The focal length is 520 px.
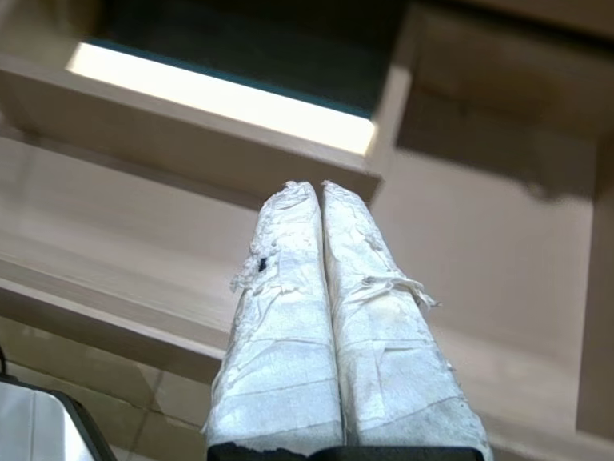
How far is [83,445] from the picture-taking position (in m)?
0.47

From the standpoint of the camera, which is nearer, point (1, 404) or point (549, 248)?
point (1, 404)

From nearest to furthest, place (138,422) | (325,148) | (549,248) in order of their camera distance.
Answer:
(325,148), (549,248), (138,422)

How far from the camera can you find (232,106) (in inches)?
25.98

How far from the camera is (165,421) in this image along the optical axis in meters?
0.71

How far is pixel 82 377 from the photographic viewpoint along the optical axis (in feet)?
2.36

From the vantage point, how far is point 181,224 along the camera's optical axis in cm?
55.5

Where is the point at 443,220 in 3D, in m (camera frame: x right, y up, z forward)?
(0.150, 0.011, 0.586)

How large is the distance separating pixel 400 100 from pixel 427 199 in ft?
0.46

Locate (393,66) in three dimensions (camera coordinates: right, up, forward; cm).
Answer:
(8.4, 16.1, 51.4)

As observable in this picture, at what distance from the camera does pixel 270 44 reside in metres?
0.71

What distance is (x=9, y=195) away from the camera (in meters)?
0.55

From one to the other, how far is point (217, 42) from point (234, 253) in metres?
0.32

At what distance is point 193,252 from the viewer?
54.5 cm

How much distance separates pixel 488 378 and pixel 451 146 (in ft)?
0.88

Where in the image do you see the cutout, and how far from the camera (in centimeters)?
[245,43], 70.3 centimeters

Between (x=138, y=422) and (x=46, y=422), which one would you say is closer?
(x=46, y=422)

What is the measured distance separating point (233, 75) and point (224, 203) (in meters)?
0.21
